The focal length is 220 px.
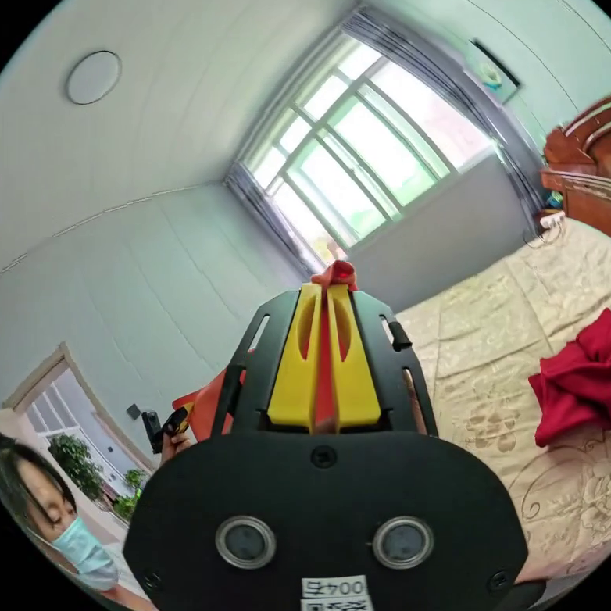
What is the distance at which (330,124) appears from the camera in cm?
212.5

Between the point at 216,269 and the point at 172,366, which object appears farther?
the point at 216,269

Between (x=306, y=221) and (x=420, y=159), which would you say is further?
(x=306, y=221)

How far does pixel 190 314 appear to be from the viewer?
7.334ft

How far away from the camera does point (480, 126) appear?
1.148m

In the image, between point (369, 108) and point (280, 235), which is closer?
point (369, 108)

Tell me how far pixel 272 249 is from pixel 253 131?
1857mm

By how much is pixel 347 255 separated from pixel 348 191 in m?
0.834

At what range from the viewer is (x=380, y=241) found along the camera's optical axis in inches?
94.78

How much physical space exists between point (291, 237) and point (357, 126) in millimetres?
1772

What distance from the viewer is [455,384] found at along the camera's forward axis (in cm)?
82.2

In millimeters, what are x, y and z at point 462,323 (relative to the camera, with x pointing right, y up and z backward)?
(941, -118, -1104)

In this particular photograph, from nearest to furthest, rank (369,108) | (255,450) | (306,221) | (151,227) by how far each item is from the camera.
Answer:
(255,450), (369,108), (151,227), (306,221)

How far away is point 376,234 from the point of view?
2.440 metres

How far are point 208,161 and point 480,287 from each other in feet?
11.988

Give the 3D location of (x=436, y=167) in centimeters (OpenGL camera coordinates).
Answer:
(132.7, 142.5, -172.6)

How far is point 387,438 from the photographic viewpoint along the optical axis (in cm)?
4.9

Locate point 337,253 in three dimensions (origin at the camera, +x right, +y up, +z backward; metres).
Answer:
(0.437, 0.728, -2.999)

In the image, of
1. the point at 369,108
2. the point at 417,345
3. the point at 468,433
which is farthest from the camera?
the point at 369,108

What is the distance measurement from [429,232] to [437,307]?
0.981 m

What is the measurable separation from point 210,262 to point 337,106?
2477 mm

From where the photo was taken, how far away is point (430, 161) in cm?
172.8

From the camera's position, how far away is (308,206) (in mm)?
2896
